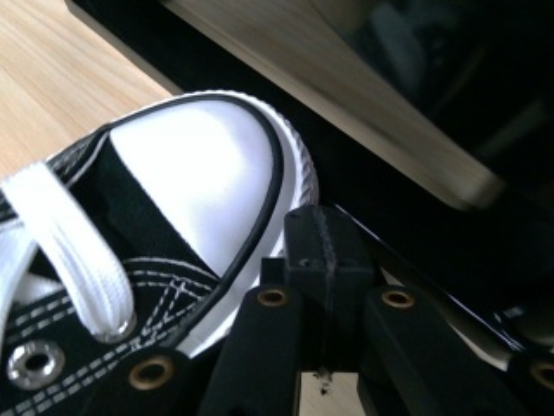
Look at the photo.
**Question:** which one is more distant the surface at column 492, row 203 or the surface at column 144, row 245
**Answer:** The surface at column 492, row 203

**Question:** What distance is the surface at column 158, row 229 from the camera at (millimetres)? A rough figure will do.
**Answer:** 95 millimetres

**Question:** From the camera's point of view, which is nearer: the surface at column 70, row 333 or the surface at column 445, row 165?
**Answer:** The surface at column 70, row 333

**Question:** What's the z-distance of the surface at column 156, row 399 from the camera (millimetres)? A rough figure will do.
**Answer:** 49 millimetres

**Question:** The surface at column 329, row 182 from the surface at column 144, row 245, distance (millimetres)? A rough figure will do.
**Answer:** 72 millimetres

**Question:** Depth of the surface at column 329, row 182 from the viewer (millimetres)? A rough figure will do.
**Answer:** 138 millimetres

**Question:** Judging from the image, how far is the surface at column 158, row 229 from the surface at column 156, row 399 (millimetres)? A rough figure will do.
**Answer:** 53 millimetres

